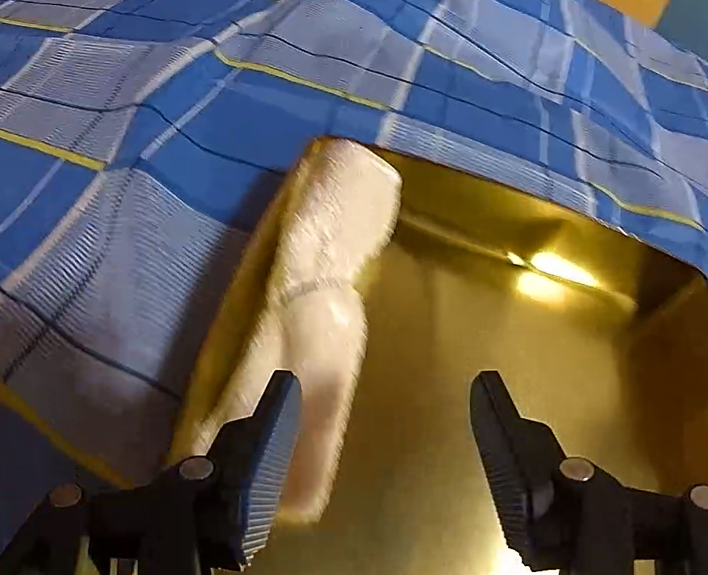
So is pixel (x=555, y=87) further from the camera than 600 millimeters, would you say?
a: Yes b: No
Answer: b
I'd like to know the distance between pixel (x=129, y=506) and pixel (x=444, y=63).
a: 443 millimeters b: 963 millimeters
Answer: a
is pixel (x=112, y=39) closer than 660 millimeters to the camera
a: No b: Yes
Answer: b
